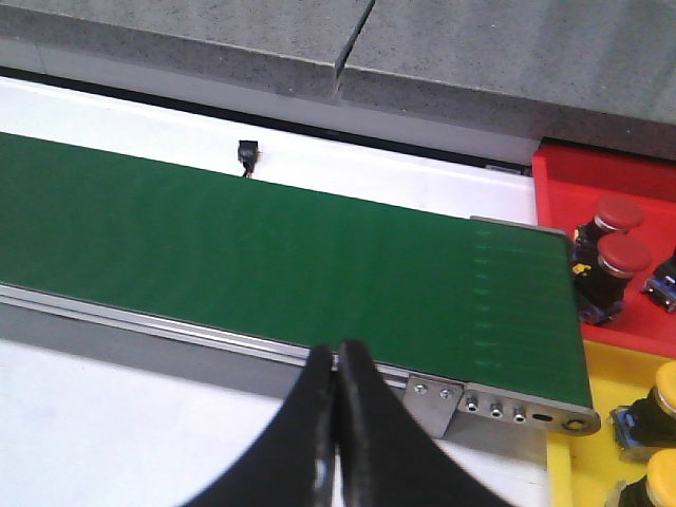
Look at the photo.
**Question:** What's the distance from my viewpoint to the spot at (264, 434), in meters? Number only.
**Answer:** 0.078

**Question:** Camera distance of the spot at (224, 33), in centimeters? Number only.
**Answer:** 55.8

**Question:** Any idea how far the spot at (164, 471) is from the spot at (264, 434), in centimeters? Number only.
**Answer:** 30.1

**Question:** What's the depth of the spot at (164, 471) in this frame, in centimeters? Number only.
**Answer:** 33.7

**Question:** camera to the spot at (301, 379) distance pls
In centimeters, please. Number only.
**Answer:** 9.5

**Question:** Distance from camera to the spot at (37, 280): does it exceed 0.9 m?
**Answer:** nope

